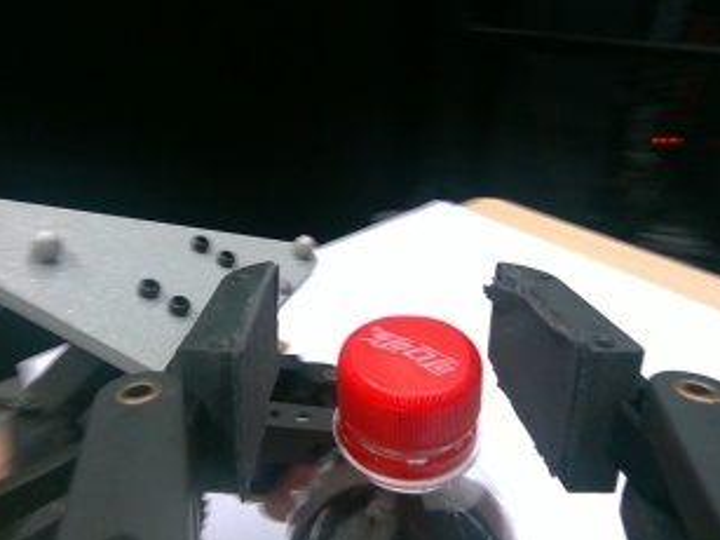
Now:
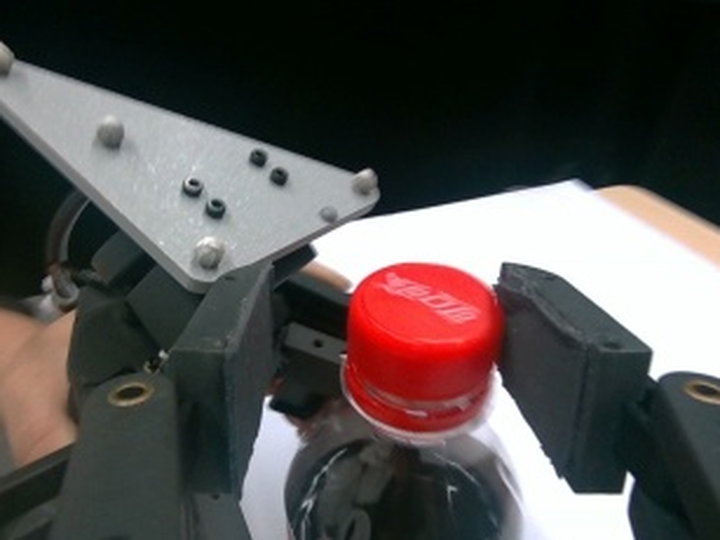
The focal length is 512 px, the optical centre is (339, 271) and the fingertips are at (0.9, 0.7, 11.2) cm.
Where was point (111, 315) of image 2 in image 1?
[52, 440]
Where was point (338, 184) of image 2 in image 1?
[280, 254]
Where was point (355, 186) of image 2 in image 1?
[295, 254]
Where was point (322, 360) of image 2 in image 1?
[282, 428]
